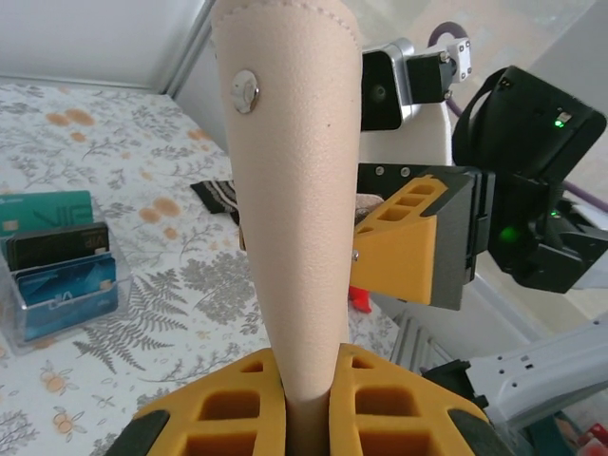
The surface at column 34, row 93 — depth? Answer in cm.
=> Looks like 55.5 cm.
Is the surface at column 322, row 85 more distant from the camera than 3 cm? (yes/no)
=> Yes.
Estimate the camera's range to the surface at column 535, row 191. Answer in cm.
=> The surface at column 535, row 191 sits about 24.7 cm away.
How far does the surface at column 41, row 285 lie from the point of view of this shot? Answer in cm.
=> The surface at column 41, row 285 sits about 31.9 cm away.
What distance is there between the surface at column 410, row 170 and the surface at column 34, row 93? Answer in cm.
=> About 60.5 cm, straight-line.
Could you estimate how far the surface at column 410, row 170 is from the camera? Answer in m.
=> Close to 0.196 m.
